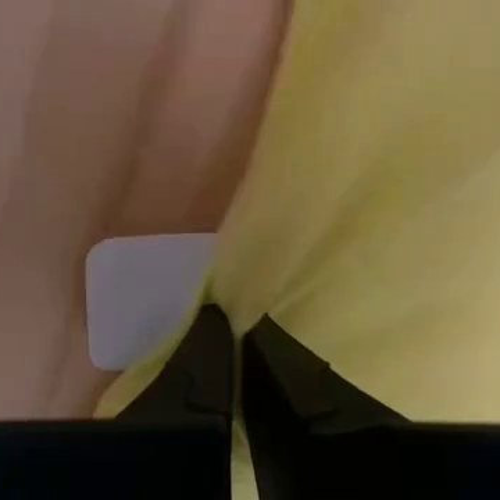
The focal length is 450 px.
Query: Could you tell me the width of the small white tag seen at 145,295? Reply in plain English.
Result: To grasp the small white tag seen at 145,295, the gripper must open about 25 millimeters.
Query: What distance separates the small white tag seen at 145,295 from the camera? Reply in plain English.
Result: The small white tag seen at 145,295 sits 103 millimeters from the camera.
